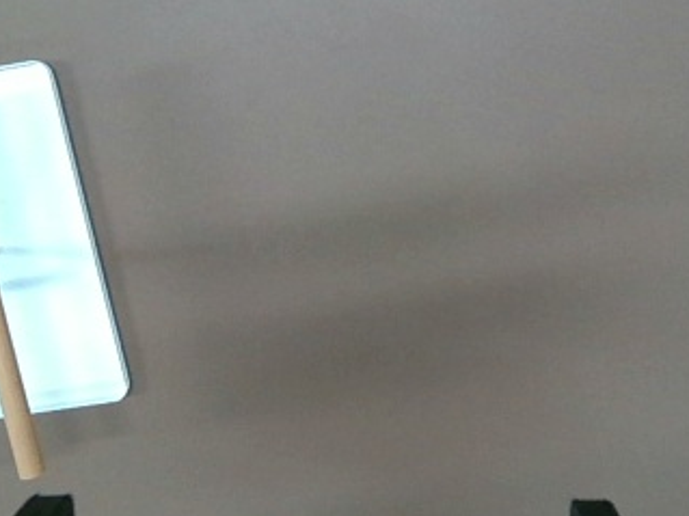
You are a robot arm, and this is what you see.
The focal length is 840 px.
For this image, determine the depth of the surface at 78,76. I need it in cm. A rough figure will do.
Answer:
55 centimeters
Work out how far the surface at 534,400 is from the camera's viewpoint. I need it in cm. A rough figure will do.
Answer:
59 centimeters
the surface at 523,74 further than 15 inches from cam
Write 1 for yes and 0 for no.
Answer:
1
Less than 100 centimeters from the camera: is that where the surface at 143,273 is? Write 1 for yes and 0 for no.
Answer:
1
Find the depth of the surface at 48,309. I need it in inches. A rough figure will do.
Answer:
23 inches
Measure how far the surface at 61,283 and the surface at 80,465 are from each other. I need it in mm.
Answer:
139 millimeters
